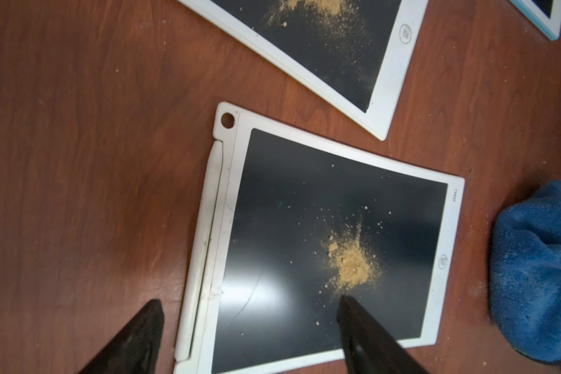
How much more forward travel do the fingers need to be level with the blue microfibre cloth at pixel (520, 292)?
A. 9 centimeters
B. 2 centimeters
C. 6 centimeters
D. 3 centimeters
A. 9 centimeters
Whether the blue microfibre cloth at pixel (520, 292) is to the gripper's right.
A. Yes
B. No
A. Yes
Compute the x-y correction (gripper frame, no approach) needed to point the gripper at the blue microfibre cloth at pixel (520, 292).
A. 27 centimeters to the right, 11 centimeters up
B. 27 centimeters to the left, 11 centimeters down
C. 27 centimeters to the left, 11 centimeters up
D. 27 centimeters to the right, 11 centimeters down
D. 27 centimeters to the right, 11 centimeters down
